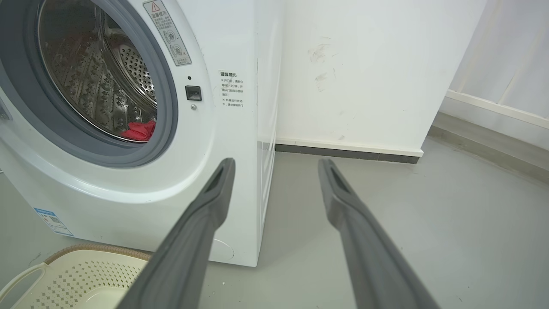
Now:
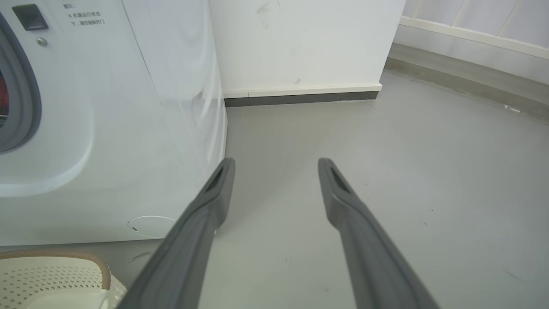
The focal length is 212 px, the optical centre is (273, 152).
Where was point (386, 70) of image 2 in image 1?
[428, 137]
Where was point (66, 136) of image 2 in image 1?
[178, 165]
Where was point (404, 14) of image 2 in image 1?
[450, 88]
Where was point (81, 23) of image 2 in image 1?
[228, 104]
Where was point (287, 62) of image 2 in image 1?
[335, 121]
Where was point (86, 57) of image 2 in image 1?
[222, 122]
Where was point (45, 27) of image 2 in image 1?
[200, 100]
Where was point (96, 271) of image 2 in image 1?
hidden
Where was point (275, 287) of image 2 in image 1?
out of view
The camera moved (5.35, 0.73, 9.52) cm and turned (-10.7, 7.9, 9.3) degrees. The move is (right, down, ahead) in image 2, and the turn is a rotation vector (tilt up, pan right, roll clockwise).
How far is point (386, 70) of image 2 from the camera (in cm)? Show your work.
In image 1: (428, 137)
Lens distortion: small
Corrected for the turn = (428, 137) rotated by (10.7, -7.9, -9.3) degrees = (385, 78)
Disparity in y = 78 - 70 = 8 px, too small to triangulate
Estimated depth: about 118.5 cm
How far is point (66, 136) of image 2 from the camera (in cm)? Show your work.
In image 1: (178, 165)
Lens distortion: too large to triangulate
Estimated depth: about 28.8 cm
